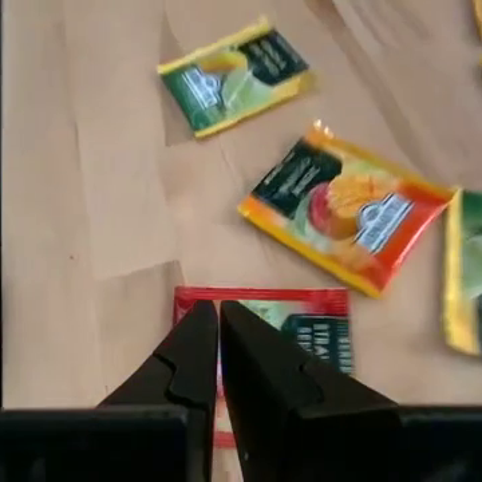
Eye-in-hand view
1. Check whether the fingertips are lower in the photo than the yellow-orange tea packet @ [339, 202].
yes
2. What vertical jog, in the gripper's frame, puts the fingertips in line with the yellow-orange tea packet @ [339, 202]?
up: 0.002 meters
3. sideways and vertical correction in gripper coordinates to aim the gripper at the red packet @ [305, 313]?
right: 0.041 meters and down: 0.037 meters
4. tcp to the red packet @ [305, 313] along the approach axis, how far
0.065 meters
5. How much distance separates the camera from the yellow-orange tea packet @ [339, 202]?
0.203 meters
